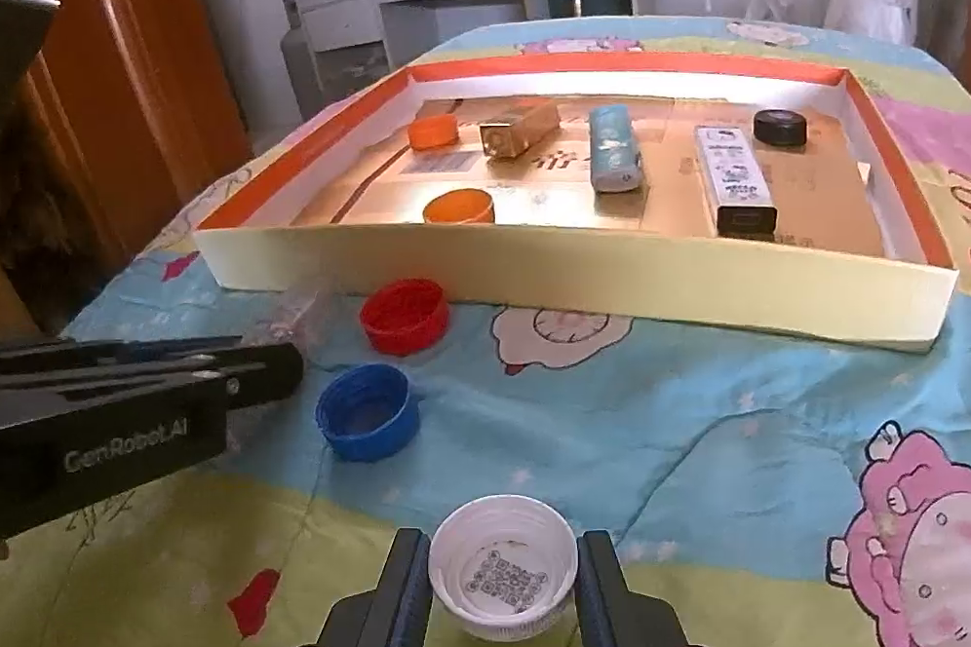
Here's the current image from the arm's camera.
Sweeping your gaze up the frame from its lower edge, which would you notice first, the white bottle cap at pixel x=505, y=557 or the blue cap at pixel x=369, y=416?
the white bottle cap
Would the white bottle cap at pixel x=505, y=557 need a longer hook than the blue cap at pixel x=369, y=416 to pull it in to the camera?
no
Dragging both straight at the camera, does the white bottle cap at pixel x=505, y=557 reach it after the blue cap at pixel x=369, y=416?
no
